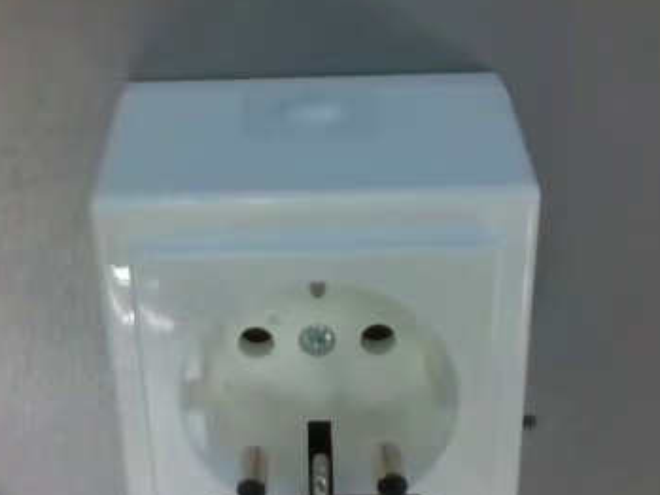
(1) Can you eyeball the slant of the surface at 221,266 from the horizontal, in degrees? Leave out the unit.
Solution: 8
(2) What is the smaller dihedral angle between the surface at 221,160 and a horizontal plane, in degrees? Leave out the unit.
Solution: 89
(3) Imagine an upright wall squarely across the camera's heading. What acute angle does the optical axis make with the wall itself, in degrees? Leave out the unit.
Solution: 27
